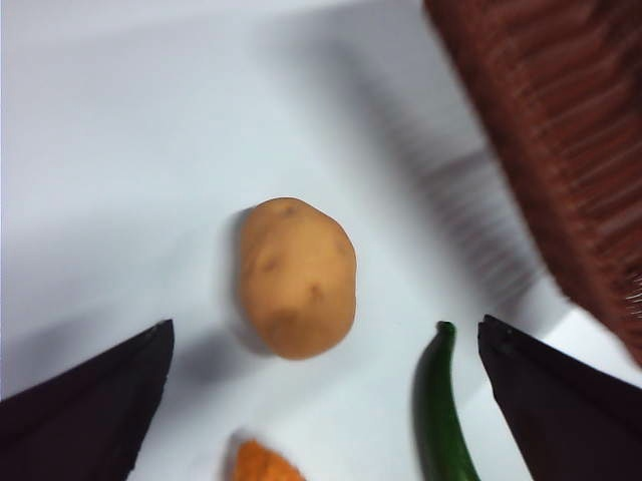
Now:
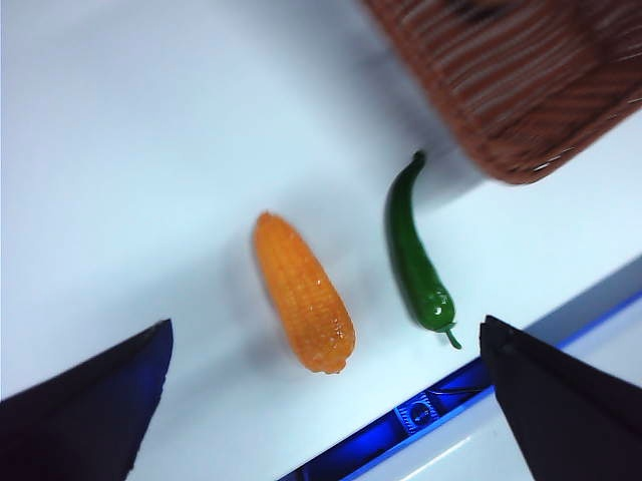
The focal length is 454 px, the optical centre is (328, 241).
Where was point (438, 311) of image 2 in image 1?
out of view
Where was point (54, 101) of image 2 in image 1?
out of view
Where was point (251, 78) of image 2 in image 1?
[202, 192]
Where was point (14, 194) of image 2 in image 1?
out of view
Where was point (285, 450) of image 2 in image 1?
out of view
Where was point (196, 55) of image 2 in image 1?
[118, 145]
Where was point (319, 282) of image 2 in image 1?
out of view
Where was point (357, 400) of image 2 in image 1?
out of view
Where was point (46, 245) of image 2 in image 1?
out of view
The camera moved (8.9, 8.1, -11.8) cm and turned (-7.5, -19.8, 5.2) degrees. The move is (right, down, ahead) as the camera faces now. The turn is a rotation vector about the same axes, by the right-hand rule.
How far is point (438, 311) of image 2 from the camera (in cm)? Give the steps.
In image 1: out of view, so can't triangulate
Depth ≈ 34.9 cm
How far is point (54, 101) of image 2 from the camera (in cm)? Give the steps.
In image 1: out of view, so can't triangulate
Depth ≈ 41.8 cm
